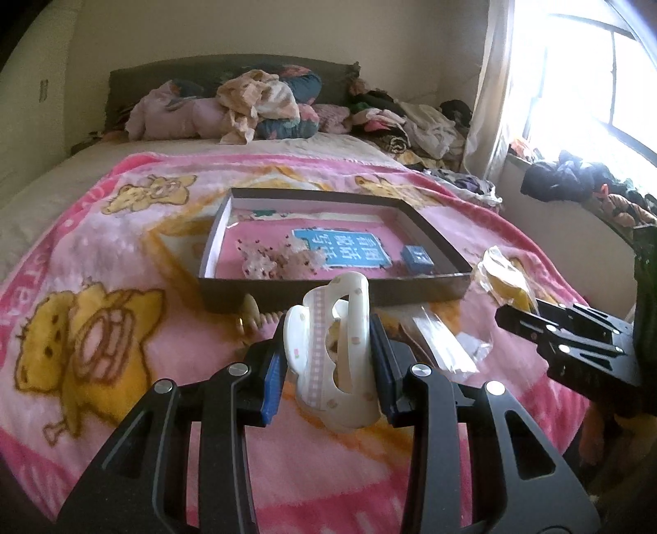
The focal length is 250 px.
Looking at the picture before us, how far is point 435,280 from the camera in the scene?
251 millimetres

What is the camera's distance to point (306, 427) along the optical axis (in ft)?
0.481

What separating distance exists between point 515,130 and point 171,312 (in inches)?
88.40

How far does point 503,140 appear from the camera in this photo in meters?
1.371

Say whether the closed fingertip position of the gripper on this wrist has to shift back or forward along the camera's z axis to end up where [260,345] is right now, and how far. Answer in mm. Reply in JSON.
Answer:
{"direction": "back", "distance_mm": 37}

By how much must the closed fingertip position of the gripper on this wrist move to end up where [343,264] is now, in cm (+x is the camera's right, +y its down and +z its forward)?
(2.0, -3.1, 17.5)

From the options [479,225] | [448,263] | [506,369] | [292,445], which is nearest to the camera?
[292,445]

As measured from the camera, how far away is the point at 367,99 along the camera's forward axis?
159.7 cm

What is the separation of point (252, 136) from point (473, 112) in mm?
1644

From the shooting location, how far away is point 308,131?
117.8 centimetres

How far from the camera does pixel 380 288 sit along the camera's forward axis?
0.782 ft

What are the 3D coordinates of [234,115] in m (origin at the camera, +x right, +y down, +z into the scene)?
(-0.434, -0.679, 0.979)

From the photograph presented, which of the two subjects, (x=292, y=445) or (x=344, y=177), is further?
(x=344, y=177)

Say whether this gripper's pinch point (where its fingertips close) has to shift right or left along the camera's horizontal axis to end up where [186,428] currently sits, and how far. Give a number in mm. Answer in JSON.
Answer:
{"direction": "left", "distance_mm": 45}

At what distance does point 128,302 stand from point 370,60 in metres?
2.484

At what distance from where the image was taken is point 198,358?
17.1cm

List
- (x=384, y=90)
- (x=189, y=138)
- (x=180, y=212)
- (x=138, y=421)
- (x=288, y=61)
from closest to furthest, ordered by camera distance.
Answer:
(x=138, y=421)
(x=180, y=212)
(x=189, y=138)
(x=288, y=61)
(x=384, y=90)

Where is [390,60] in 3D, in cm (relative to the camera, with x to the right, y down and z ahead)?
(58.6, -185.7, 174.9)

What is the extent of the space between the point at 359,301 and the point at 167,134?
1.412m

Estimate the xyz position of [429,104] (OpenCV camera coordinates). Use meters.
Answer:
(1.005, -1.541, 1.995)

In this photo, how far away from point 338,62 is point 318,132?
3.119 ft

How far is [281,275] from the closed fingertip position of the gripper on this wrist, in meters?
0.104

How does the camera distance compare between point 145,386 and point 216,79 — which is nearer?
point 145,386

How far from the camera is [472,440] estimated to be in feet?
0.181

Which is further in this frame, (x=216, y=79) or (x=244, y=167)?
(x=216, y=79)

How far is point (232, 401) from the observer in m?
0.062

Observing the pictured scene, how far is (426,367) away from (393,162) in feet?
3.494
